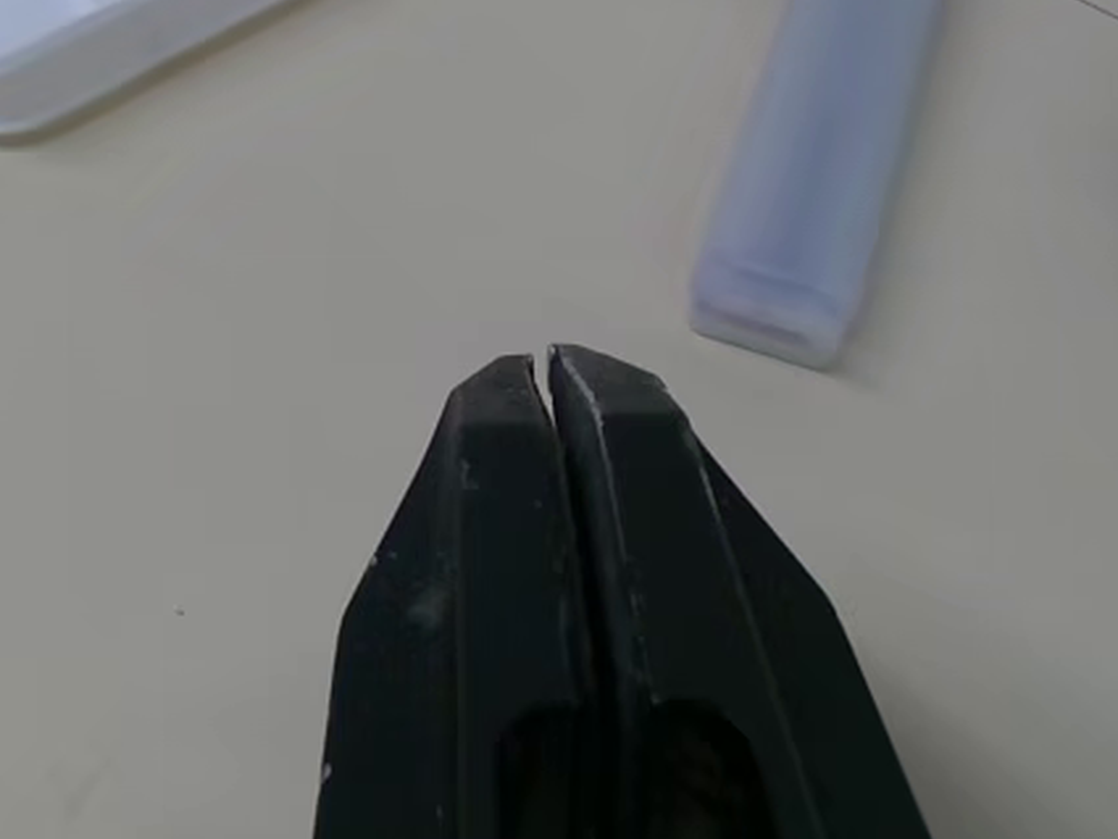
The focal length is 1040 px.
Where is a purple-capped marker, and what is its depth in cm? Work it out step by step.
Pixel: (835, 90)
Edge pixels: (760, 75), (912, 117)
Span in pixels = sqrt((912 - 760)^2 + (117 - 75)^2) = 158 px
Physical span ≈ 3.2 cm
Depth = focal length * physical span / span in pixels = 1040 * 3.2 / 158 = 21.1 cm
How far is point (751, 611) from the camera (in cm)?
6.4
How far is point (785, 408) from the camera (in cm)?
19.1
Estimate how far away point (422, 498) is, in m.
0.075
